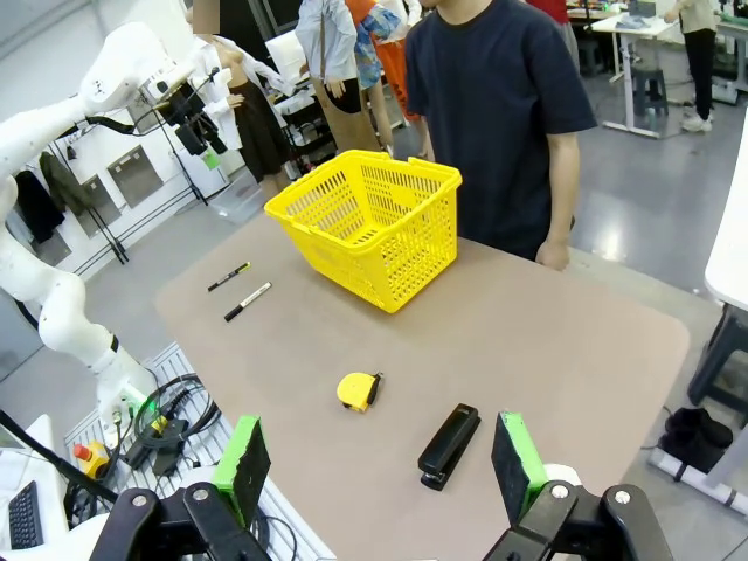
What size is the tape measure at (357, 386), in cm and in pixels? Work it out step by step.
Real size: about 6.0 cm
Endpoints: (352, 409), (361, 373)
Size in pixels = sqrt((361 - 352)^2 + (409 - 373)^2) = 37 px
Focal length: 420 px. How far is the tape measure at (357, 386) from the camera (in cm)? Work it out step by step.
Depth = focal length * real size / size in pixels = 420 * 6.0 / 37 = 68.1 cm
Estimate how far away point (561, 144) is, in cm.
81.9
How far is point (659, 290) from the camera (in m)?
1.725
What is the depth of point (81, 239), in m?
3.728
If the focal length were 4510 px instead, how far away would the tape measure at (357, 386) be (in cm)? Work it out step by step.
Depth = focal length * real size / size in pixels = 4510 * 6.0 / 37 = 731.4 cm
